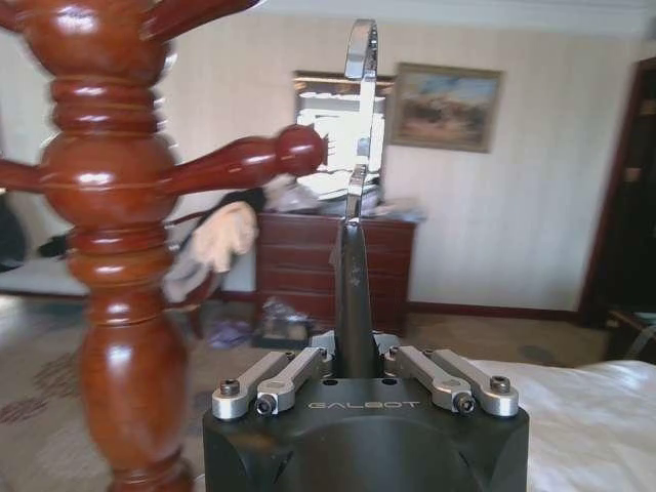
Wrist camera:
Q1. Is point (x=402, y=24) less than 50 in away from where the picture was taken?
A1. No.

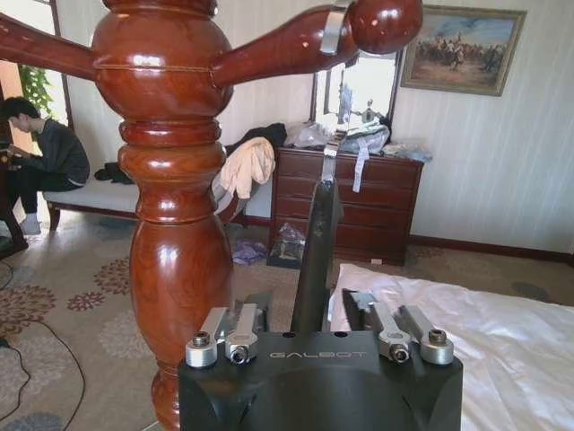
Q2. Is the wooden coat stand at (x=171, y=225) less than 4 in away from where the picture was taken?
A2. No.

